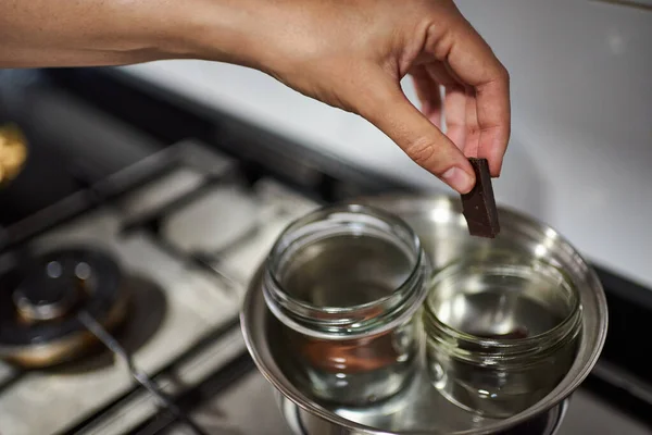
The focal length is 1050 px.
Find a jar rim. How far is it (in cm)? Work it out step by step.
Position in the image: (364, 308)
Endpoints: (264, 288), (427, 269)
Span in the image = sqrt((427 - 264)^2 + (288 - 269)^2) = 164 px
True span: about 7.3 cm
Depth = focal length * true span / span in the image = 1050 * 7.3 / 164 = 46.7 cm
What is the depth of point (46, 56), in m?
0.509
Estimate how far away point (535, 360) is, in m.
0.458
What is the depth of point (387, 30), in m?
0.455
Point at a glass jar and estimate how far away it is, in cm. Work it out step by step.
Position in the image: (348, 302)
Endpoints: (339, 207), (359, 405)
Span in the image = sqrt((359 - 339)^2 + (405 - 207)^2) = 199 px
True span: about 9.1 cm
Depth = focal length * true span / span in the image = 1050 * 9.1 / 199 = 48.0 cm
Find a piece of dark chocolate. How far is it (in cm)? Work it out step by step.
Position in the image: (480, 202)
Endpoints: (478, 159), (483, 236)
Span in the image = sqrt((483 - 478)^2 + (236 - 159)^2) = 77 px
True span: about 3.4 cm
Depth = focal length * true span / span in the image = 1050 * 3.4 / 77 = 46.4 cm
